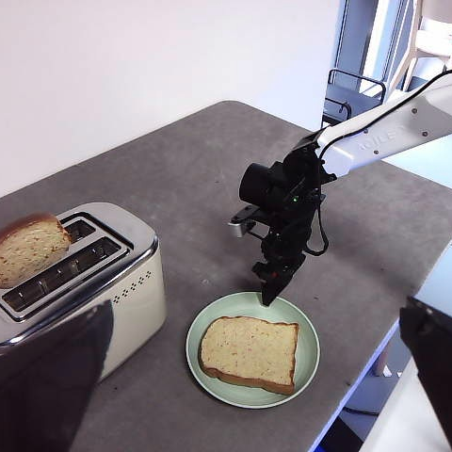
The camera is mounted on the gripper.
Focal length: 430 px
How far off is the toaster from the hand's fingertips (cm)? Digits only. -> 43.4
